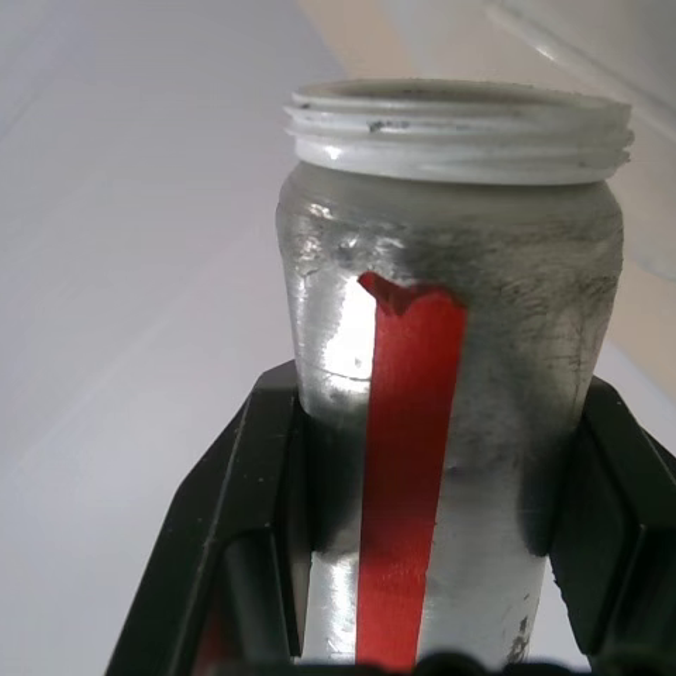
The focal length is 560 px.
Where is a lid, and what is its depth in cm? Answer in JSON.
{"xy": [424, 130], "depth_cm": 5.7}
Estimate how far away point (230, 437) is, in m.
0.07
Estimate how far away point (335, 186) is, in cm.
6.2
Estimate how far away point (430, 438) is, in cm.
6.6
